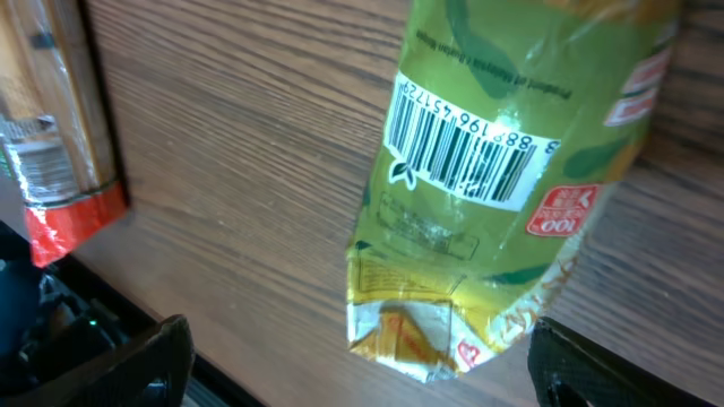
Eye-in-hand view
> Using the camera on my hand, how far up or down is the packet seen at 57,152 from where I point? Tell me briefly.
About 0.5 cm up.
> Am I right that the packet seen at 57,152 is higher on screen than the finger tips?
Yes.
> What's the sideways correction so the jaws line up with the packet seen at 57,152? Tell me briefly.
About 19.1 cm left, I think.
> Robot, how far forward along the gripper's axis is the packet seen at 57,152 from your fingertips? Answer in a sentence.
The packet seen at 57,152 is 14.8 cm ahead.
